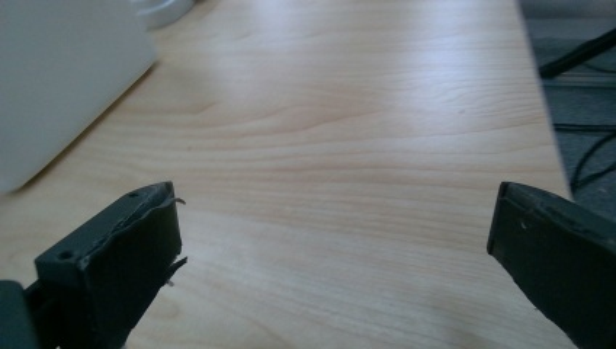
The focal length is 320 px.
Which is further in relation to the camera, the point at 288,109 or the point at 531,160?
the point at 288,109

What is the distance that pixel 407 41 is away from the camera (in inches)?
9.13

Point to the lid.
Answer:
[163,12]

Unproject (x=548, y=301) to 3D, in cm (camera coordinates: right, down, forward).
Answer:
(5.3, 2.8, 6.9)

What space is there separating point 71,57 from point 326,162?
7.06 inches

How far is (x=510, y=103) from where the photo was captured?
0.565 ft

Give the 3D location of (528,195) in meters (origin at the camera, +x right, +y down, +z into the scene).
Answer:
(0.052, 0.005, 0.074)

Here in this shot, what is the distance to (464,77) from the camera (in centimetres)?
19.4

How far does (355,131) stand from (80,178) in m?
0.166

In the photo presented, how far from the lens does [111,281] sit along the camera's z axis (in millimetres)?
61

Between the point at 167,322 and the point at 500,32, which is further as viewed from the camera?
the point at 500,32

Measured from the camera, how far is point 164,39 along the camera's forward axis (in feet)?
0.996

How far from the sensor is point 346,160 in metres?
0.165

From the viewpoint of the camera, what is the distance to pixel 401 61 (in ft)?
0.706

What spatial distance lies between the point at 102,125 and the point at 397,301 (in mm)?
223

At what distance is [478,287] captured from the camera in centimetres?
11.4

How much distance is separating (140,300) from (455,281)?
4.10 inches

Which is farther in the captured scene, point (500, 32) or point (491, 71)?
point (500, 32)
